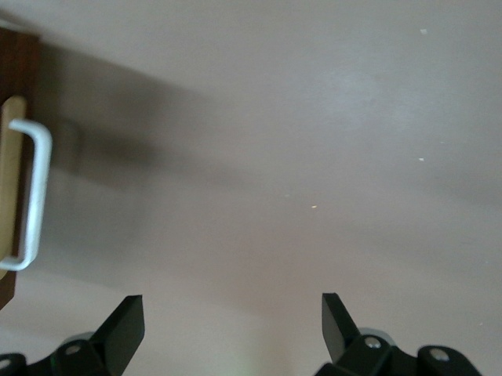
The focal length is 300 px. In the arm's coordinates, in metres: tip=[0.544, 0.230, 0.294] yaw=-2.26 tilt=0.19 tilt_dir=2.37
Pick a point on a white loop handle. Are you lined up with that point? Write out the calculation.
White loop handle: pixel (42, 140)
Going straight down, the gripper lands at: (246, 168)
Gap right in the image ≈ -0.192 m
Gap up in the image ≈ 0.066 m
Image right, in the arm's axes = (cos(yaw), sin(yaw)) = (cos(-2.26), sin(-2.26)) = (-0.636, -0.772)
Image up, in the arm's axes = (-sin(yaw), cos(yaw)) = (0.772, -0.636)
Move = gap right * image right + gap up * image up = -0.192 * (-0.636, -0.772) + 0.066 * (0.772, -0.636) = (0.173, 0.106) m
Target = tip + move = (0.544, 0.230) + (0.173, 0.106) = (0.717, 0.336) m
Length of the move = sqrt(0.173^2 + 0.106^2) = 0.203 m
Lined up (within 0.02 m)? 0.203 >= 0.02, so no
